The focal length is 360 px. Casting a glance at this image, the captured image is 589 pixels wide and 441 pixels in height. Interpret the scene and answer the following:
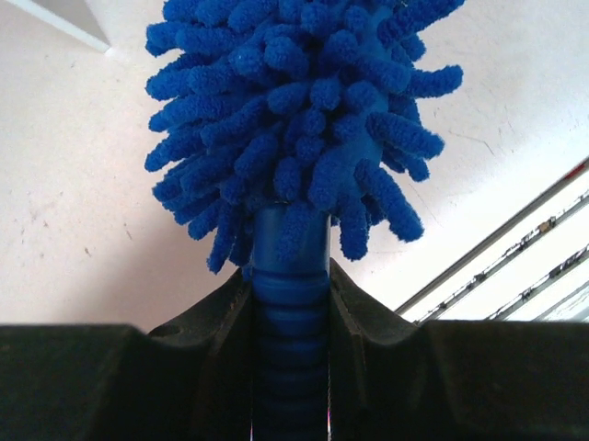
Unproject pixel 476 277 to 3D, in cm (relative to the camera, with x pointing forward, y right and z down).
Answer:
(27.3, 13.8, 4.3)

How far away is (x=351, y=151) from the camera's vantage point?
0.099 metres

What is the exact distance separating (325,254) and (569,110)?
251 millimetres

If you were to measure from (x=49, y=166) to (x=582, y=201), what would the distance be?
49.1 centimetres

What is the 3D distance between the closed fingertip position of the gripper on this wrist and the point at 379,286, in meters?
0.164

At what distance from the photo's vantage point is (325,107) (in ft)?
0.316

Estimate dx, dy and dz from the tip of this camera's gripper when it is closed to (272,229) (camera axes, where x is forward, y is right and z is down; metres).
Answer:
(-0.042, -0.005, -0.015)

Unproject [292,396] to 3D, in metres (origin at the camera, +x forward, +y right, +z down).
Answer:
(0.106, -0.001, 0.052)

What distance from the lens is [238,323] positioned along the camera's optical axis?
83mm

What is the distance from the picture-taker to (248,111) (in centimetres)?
9.9

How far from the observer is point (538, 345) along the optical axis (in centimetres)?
3.3

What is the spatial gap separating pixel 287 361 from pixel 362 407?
1.70 inches

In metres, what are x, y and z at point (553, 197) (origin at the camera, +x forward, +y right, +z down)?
(0.259, 0.187, -0.016)

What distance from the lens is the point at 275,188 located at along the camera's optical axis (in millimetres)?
100

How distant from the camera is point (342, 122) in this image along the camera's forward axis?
0.316ft

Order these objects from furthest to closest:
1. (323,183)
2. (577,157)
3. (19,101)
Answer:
1. (19,101)
2. (577,157)
3. (323,183)

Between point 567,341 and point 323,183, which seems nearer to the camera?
point 567,341

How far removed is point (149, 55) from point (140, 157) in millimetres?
100

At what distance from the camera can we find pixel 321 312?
109 mm

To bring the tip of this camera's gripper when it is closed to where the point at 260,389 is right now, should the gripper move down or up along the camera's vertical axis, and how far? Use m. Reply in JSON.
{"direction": "down", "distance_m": 0.033}

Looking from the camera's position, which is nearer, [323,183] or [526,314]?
[323,183]

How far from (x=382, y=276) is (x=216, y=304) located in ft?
0.722

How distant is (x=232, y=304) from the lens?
0.093 meters

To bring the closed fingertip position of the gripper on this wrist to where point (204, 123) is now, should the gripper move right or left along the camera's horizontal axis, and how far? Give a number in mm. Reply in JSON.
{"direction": "left", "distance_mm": 25}

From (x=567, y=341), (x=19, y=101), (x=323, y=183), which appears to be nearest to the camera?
(x=567, y=341)

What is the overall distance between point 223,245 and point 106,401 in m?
0.084

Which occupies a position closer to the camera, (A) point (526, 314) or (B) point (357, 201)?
(B) point (357, 201)
